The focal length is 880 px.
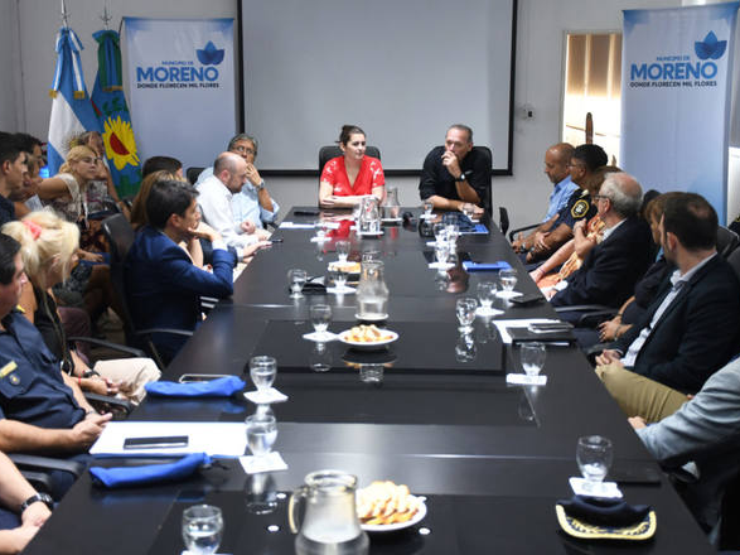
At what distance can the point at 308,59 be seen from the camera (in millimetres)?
7868

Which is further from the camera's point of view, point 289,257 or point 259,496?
point 289,257

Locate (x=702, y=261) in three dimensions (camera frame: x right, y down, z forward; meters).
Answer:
(1.13, -0.05, 3.01)

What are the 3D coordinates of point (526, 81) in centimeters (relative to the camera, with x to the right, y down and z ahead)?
(141, -176, 794)

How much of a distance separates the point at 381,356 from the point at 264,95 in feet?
18.7

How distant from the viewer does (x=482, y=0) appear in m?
7.74

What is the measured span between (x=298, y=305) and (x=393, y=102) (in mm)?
4949

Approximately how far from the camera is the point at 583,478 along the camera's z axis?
1805mm

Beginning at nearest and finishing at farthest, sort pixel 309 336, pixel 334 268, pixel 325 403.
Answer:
pixel 325 403 < pixel 309 336 < pixel 334 268

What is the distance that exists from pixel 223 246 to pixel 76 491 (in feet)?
7.73

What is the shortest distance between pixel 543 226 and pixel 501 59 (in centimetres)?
250

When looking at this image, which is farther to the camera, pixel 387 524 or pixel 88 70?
pixel 88 70

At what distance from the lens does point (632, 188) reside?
162 inches

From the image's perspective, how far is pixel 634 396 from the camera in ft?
9.33

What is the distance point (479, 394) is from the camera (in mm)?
2319

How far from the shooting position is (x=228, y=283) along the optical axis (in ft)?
11.5

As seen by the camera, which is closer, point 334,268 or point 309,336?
point 309,336

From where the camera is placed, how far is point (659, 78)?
262 inches

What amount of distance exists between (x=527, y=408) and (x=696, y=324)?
1.00 m

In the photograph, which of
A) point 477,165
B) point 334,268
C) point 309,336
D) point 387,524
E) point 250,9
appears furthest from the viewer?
point 250,9

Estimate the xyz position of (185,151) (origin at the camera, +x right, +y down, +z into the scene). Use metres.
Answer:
(-1.58, -1.08, 7.54)

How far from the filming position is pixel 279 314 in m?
3.19

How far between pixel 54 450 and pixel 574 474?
4.66ft
